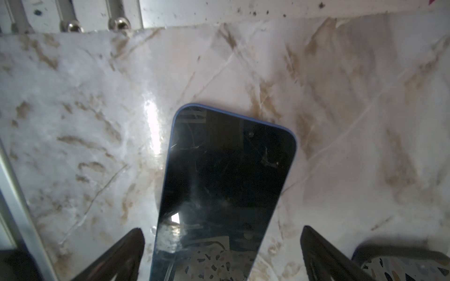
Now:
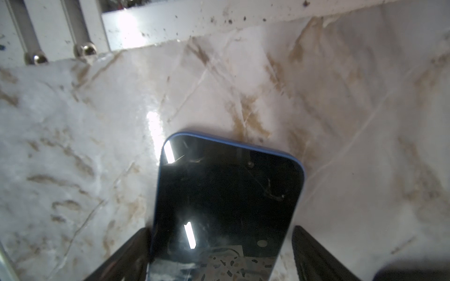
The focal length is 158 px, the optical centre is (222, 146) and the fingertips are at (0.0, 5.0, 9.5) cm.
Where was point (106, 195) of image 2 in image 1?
[130, 160]
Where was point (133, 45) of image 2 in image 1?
[167, 24]
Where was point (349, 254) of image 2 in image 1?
[335, 229]
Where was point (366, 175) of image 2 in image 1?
[357, 160]
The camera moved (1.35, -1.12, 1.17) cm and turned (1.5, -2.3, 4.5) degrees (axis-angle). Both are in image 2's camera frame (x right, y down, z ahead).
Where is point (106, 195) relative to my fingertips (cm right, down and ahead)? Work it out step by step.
In image 1: (130, 160)
Lens distortion: small
Without the rotation = (130, 160) rotated by (-1.5, 2.3, -4.5) degrees = (140, 171)
Shift in x = 140 − 106 = 34 px
Pixels from centre = 140 − 222 = -82 px
Depth = (focal length × move right − pixels from centre × move ahead) ÷ shift = (158 × 1.35 − (-82) × 1.17) ÷ 34 = (213.3 − (-95.94)) ÷ 34 = 309.24 ÷ 34 = 9.1 cm
Right of the camera = (x − centre x) × depth ÷ focal length = (106 − 222) × 9.1 ÷ 158 = -6.7 cm
Down from the camera = (y − centre y) × depth ÷ focal length = (195 − 146) × 9.1 ÷ 158 = 2.8 cm
Offset = (right, down, depth) − fingertips = (-6.7, 2.8, 9.1) − (0.0, 5.0, 9.5) = (-6.7, -2.2, -0.4) cm
If I closed now, would that point be between the fingertips? no
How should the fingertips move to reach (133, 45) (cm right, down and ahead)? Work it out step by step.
In image 1: (167, 24)
Lens distortion: small
Without the rotation = (167, 24) rotated by (-1.5, 2.3, -4.5) degrees = (166, 36)
Shift in x = 166 − 133 = 33 px
Pixels from centre = 166 − 222 = -56 px
Depth = (focal length × move right − pixels from centre × move ahead) ÷ shift = (158 × 1.35 − (-56) × 1.17) ÷ 33 = (213.3 − (-65.52)) ÷ 33 = 278.82 ÷ 33 = 8.4 cm
Right of the camera ≈ -4.7 cm
Down from the camera ≈ -5.1 cm
Offset = (right, down, depth) − fingertips = (-4.7, -5.1, 8.4) − (0.0, 5.0, 9.5) = (-4.7, -10.1, -1.1) cm
If I closed now, would that point be between the fingertips? no
